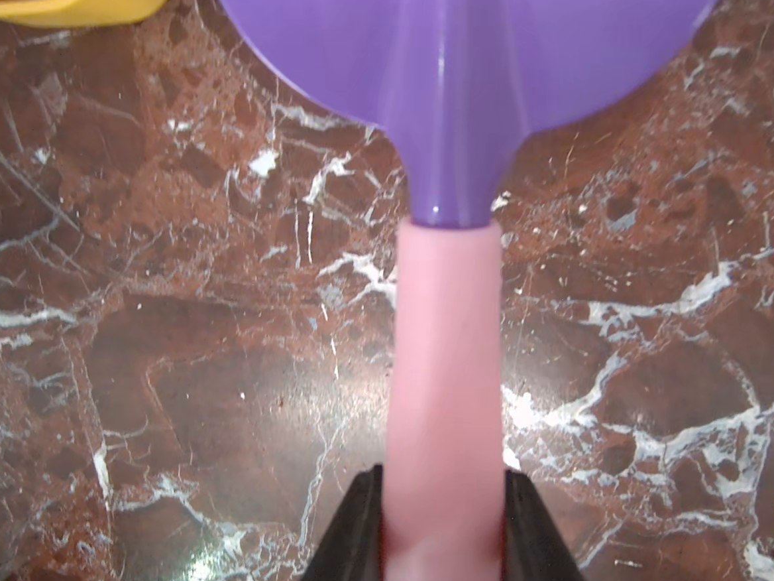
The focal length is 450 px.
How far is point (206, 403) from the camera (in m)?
0.330
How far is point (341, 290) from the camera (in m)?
0.303
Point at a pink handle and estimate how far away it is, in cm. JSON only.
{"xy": [446, 471], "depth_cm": 7.2}
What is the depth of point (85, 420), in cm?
34.9
